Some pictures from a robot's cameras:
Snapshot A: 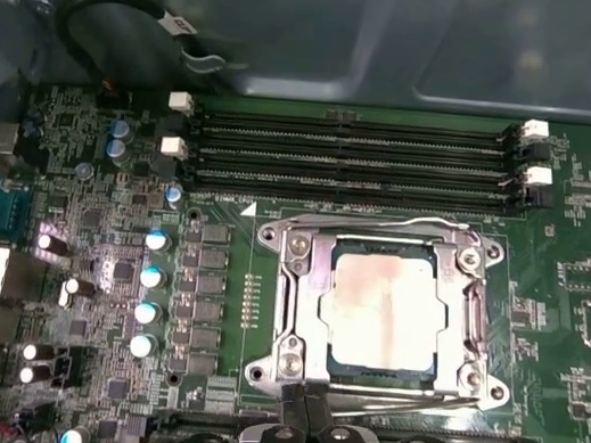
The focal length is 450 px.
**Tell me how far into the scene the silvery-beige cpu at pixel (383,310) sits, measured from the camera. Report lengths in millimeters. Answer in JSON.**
{"answer_mm": 177}

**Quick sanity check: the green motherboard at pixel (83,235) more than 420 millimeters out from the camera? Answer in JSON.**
{"answer": false}

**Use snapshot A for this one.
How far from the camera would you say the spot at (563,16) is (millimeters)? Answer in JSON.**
{"answer_mm": 150}

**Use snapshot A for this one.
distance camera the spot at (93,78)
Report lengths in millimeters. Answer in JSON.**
{"answer_mm": 180}

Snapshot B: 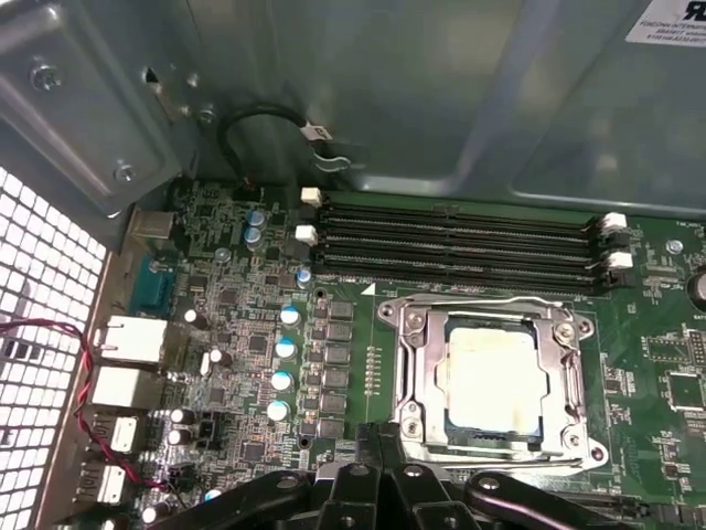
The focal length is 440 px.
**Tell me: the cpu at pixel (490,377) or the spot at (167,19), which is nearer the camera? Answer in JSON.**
{"answer": "spot at (167,19)"}

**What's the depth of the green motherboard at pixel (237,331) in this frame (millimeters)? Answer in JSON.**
{"answer_mm": 203}

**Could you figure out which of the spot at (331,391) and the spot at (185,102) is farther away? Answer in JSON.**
{"answer": "spot at (331,391)"}

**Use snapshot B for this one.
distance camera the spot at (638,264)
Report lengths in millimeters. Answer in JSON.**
{"answer_mm": 221}

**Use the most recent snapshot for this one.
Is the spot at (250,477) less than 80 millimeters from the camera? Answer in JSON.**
{"answer": false}

